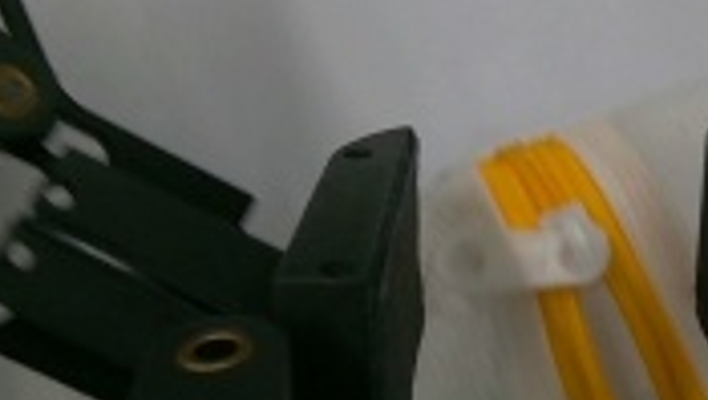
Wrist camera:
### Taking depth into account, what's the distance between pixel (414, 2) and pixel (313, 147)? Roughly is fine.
My estimate is 4 centimetres.

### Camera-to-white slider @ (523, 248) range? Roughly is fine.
Estimated at 15 centimetres.

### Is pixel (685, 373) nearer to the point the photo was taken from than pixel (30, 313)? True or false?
False.

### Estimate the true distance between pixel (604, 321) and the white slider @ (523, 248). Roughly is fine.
Looks like 2 centimetres.

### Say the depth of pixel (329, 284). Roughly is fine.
That's 7 centimetres.

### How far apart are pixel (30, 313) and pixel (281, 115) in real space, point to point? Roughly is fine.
I get 9 centimetres.

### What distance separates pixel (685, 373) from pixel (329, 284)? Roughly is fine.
~9 centimetres

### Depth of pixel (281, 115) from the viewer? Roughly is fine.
Depth: 18 centimetres.

